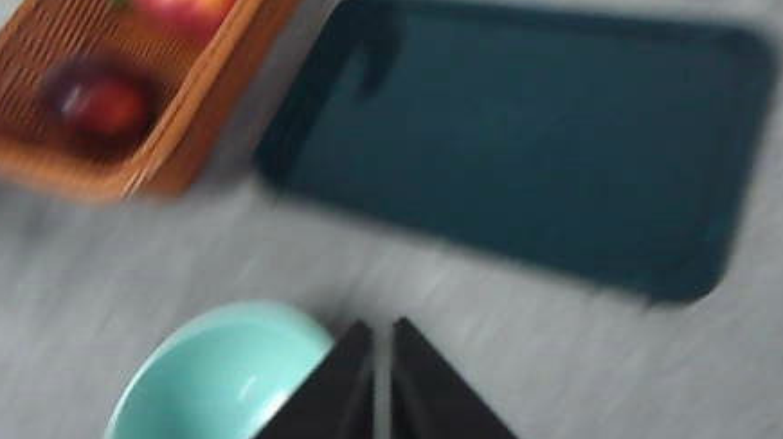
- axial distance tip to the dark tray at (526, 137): 11.9 inches
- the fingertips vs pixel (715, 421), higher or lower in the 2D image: Higher
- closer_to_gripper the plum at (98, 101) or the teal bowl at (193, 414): The teal bowl
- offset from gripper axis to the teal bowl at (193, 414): Left 3.5 inches; down 7.4 inches
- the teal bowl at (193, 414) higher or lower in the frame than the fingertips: Lower
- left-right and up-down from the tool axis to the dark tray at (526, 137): Right 3.1 inches; down 3.0 inches
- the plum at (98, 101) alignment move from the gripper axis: Left 6.8 inches; down 3.1 inches
